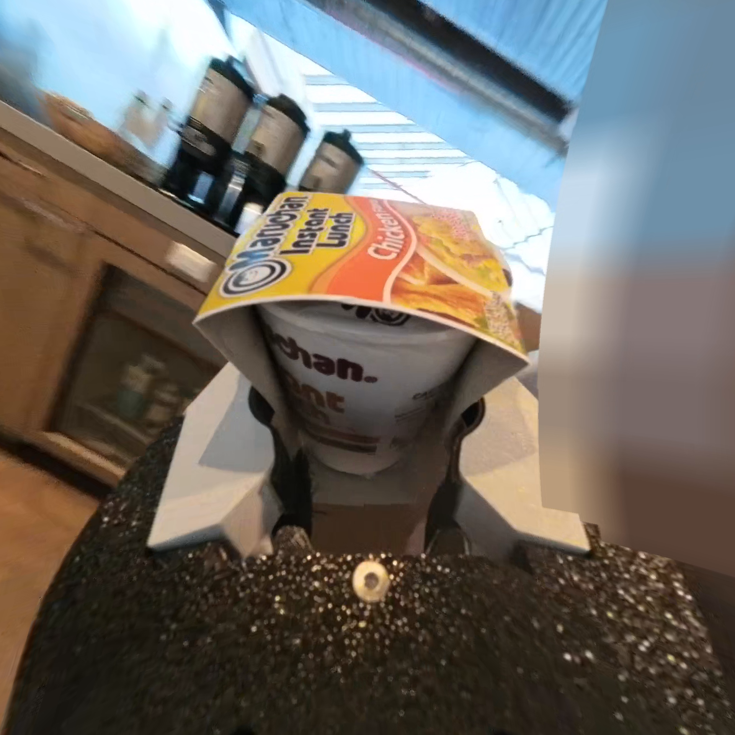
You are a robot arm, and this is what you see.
> At what distance from the camera does the spot at pixel 185,159 appear?
1. 126.4 cm
2. 65.6 cm
1
> How far is the spot at pixel 147,225 located from the spot at pixel 113,355?
1. 123.1 cm
2. 45.4 cm
3. 74.7 cm
4. 202.8 cm
2
> Looking at this photo, what's the depth of the spot at pixel 92,334?
1. 53.8 cm
2. 14.3 cm
3. 27.8 cm
4. 104.3 cm
4
